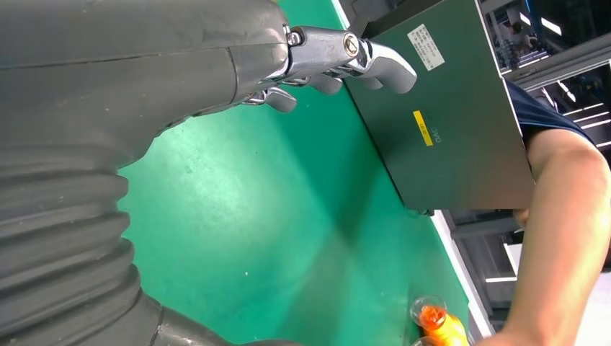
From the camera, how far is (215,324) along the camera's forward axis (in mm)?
236
